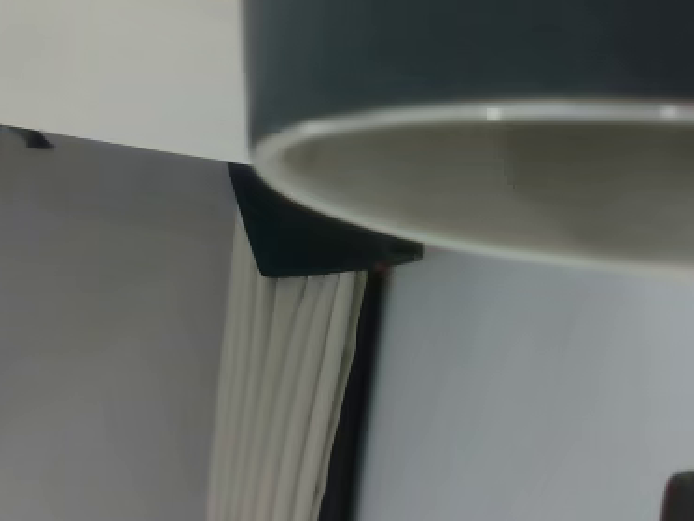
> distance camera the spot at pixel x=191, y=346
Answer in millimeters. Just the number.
1274
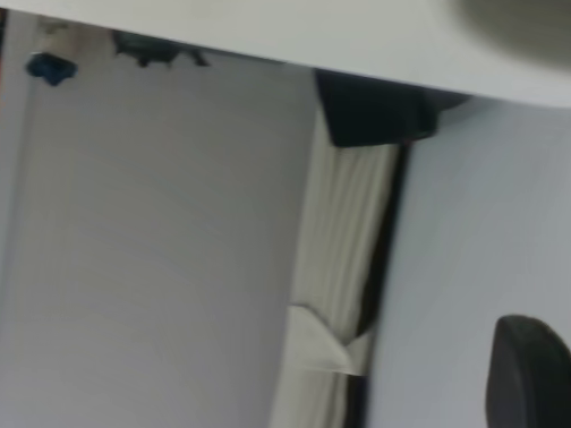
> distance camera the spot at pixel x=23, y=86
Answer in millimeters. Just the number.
1226
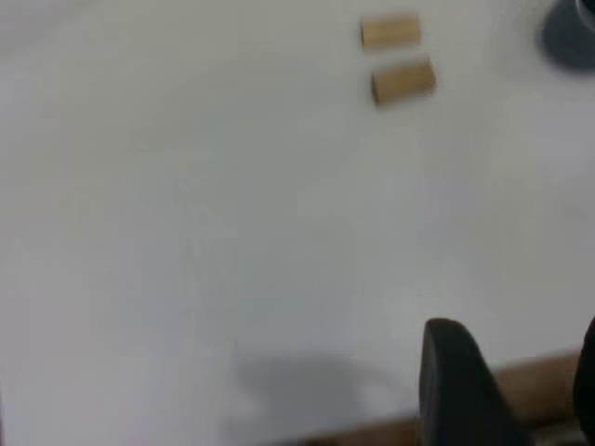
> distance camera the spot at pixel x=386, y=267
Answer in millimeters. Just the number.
582
